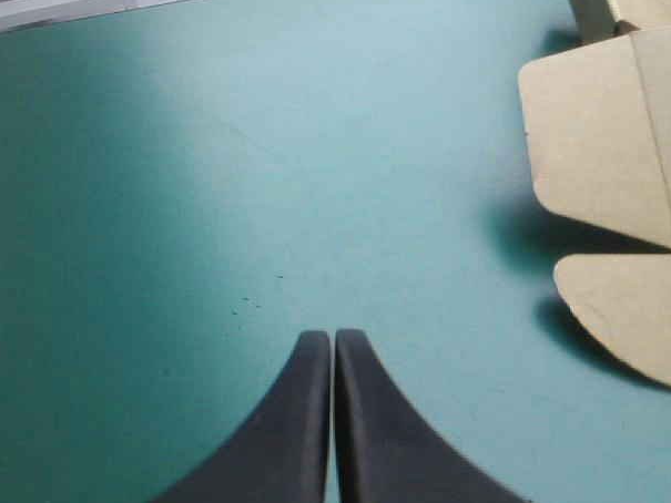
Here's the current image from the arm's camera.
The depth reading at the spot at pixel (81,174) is 486 mm.
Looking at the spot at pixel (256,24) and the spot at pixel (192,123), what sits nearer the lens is the spot at pixel (192,123).
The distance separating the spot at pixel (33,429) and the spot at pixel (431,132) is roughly 391 mm.
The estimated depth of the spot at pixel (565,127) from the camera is 369 mm.
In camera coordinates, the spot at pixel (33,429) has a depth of 358 mm.
